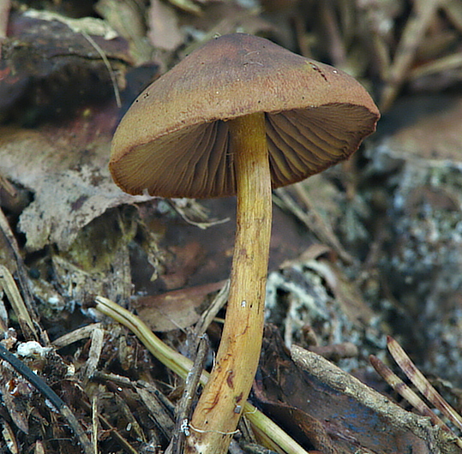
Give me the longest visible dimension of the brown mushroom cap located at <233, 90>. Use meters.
0.031 m.
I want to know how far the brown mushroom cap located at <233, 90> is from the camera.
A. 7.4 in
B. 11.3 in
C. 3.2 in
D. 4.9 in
C. 3.2 in
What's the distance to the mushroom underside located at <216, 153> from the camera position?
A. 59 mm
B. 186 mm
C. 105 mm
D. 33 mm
C. 105 mm
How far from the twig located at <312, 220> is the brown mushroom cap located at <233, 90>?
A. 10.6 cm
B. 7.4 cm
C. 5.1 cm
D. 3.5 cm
C. 5.1 cm
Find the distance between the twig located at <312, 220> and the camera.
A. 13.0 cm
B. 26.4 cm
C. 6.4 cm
A. 13.0 cm
